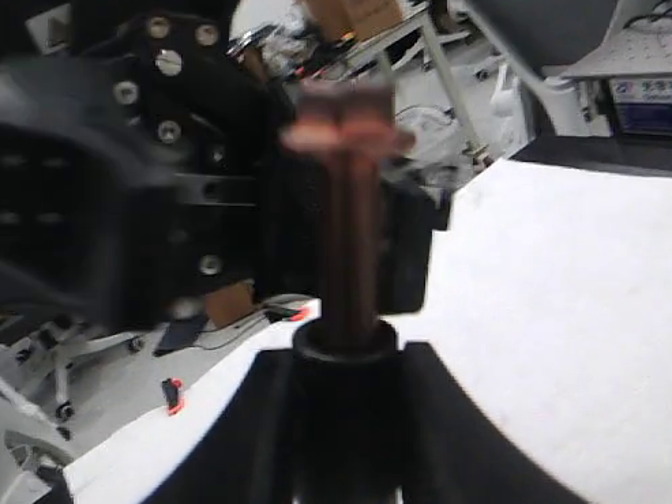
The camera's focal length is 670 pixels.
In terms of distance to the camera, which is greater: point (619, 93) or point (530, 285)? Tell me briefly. Point (619, 93).
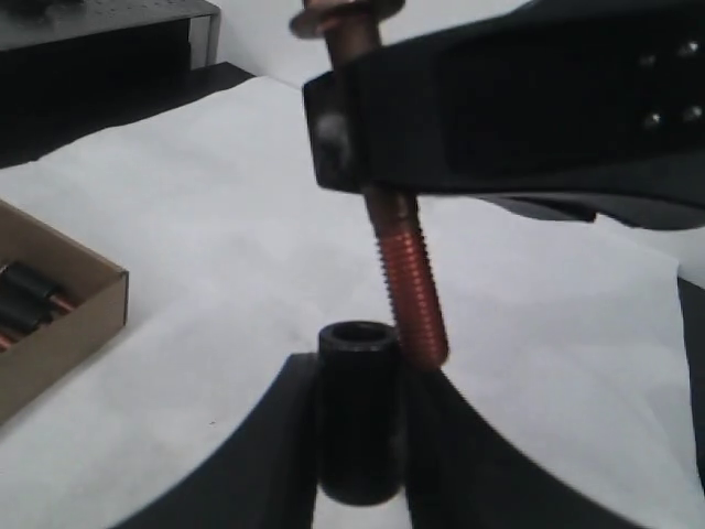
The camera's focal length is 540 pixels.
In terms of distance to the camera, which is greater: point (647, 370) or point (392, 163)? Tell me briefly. Point (647, 370).
